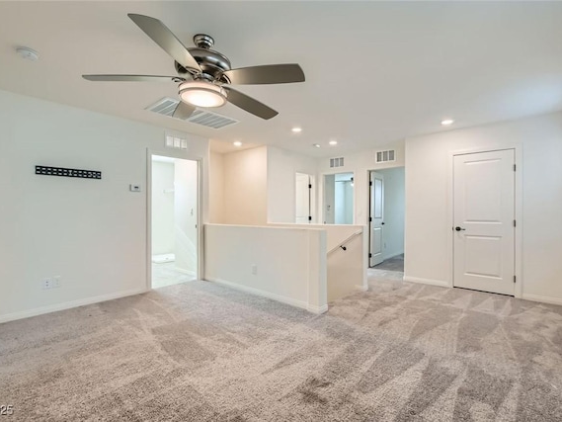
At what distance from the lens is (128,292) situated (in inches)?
153

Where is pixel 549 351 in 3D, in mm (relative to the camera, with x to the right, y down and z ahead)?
(2300, 1203, 2419)

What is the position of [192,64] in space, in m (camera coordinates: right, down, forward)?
(-0.59, -0.97, 1.80)

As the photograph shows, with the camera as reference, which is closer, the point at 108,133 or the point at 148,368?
the point at 148,368

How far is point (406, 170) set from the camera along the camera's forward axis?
4.89 m

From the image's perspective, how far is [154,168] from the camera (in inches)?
281

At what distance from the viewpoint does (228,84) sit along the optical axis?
2.14m

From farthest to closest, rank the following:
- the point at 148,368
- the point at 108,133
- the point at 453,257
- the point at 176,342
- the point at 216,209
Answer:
the point at 216,209, the point at 453,257, the point at 108,133, the point at 176,342, the point at 148,368

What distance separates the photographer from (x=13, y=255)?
9.78 feet

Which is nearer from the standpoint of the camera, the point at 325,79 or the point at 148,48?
the point at 148,48

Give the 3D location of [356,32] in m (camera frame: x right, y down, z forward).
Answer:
(0.53, -1.28, 1.98)

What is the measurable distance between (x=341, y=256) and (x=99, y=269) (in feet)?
11.6

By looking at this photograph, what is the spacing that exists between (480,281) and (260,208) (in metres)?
3.86

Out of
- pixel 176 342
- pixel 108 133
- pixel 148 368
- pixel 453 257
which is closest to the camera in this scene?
pixel 148 368

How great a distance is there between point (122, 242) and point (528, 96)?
5347mm

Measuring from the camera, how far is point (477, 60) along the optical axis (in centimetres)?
239

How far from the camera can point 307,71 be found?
8.32ft

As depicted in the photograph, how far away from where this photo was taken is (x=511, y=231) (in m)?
3.99

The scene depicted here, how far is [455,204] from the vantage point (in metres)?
4.42

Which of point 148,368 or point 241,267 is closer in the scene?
point 148,368

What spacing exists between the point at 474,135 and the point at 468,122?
0.37 m

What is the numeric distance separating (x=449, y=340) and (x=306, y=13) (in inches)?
117

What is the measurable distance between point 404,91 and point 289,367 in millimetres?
2910
